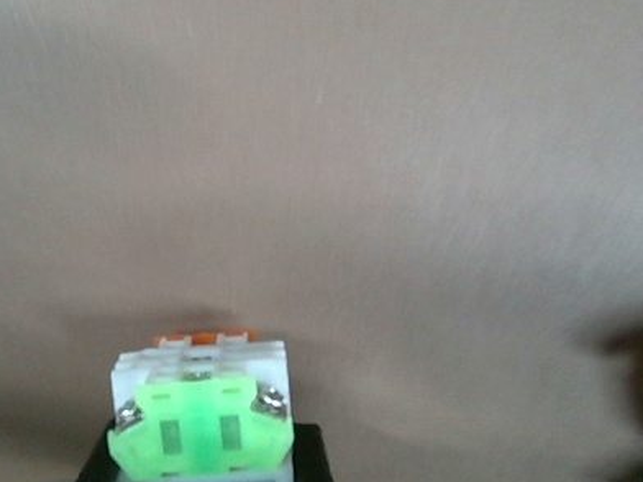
**Question:** Is the silver-bodied green-faced button near column 200, row 436 nearer to the camera than pixel column 309, row 146, or the other way round? Format: JSON
**Answer:** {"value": "silver-bodied green-faced button near column 200, row 436"}

**Question:** camera to pixel column 10, row 284 distance pls
In centimetres, please. Roughly is fine. Format: JSON
**Answer:** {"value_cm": 15}

**Question:** How far away from the viewer does pixel column 548, row 215 sit? In centimetres, please. Roughly is fine. Format: JSON
**Answer:** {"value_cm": 17}

**Question:** Please report the distance between the lens and pixel column 558, row 0. In centimetres, please. Roughly is fine. Format: JSON
**Answer:** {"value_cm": 16}

**Question:** is pixel column 642, row 138 further away than 34 centimeters from cam
Format: JSON
**Answer:** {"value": false}

**Question:** Depth reading at pixel column 401, row 361? In centimetres, please. Roughly is fine. Format: JSON
**Answer:** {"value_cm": 17}

**Question:** Where along the depth axis is pixel column 397, row 148, counting from the camera? In centimetres, please. Roughly is fine. Format: JSON
**Answer:** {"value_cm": 16}

